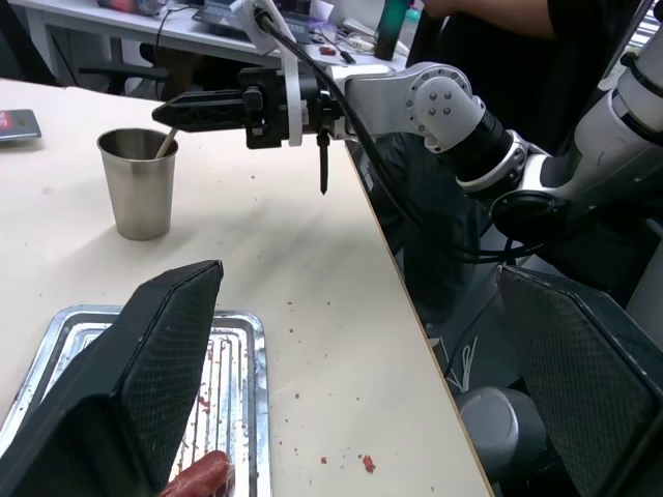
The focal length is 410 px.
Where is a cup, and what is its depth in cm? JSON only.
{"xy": [139, 180], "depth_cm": 34.1}
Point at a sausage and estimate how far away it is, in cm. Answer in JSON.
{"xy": [208, 476], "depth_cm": 20.9}
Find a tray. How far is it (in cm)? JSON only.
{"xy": [229, 419], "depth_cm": 24.9}
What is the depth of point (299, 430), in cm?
25.4
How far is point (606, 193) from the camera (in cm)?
31.8
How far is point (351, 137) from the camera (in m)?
0.36
